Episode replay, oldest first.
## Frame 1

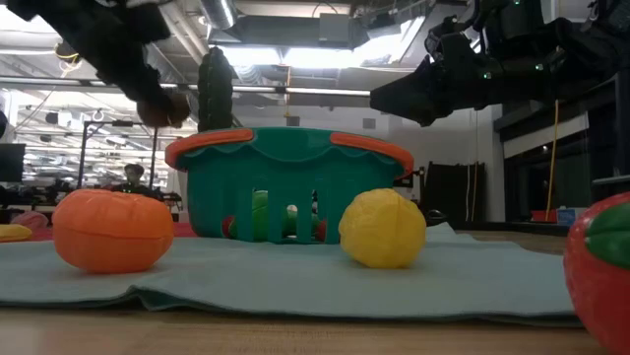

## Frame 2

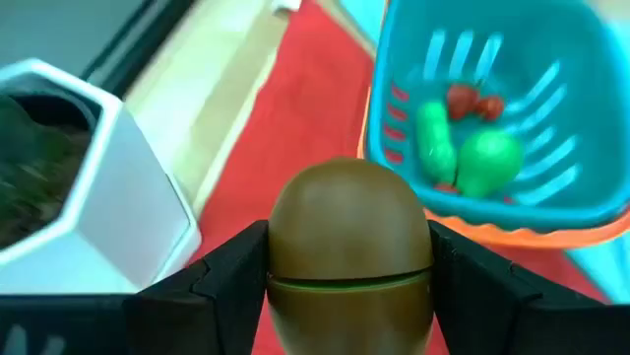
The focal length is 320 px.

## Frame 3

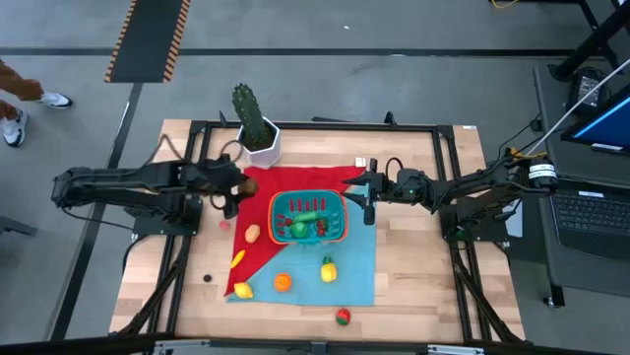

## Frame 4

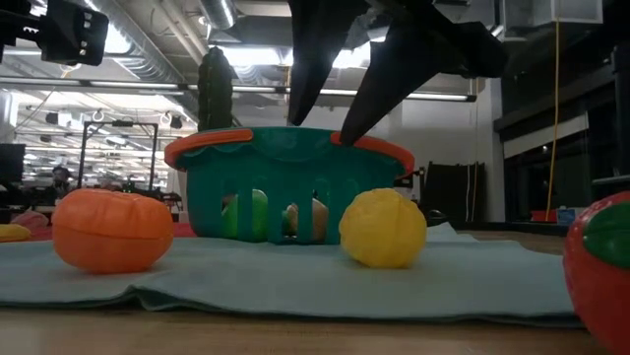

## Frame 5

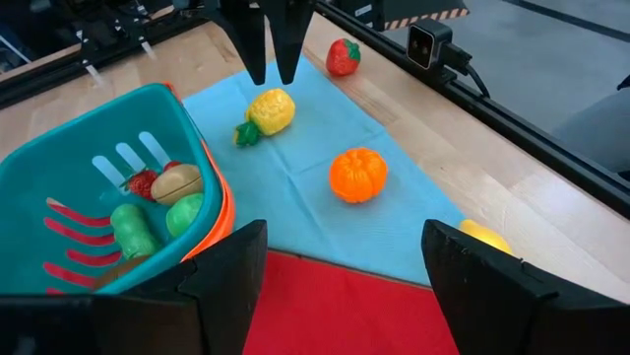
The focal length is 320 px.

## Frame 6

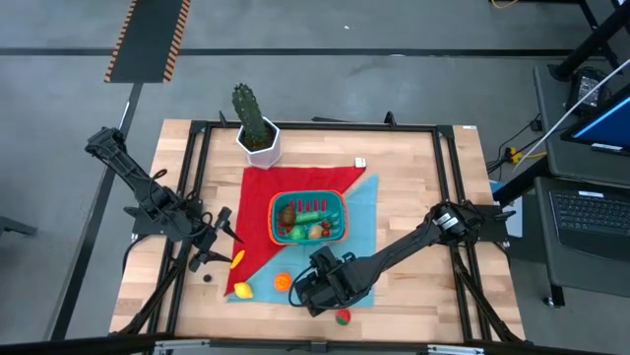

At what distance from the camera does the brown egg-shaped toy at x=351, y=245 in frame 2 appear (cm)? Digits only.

8.0

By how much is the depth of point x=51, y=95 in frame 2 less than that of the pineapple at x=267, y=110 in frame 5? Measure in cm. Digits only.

18.1

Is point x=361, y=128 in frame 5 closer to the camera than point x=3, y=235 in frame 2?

No.

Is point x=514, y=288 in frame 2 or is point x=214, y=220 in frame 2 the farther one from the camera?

point x=214, y=220 in frame 2

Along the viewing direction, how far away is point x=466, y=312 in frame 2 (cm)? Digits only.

7.5

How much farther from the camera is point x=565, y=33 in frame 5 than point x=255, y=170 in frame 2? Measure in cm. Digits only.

146.7

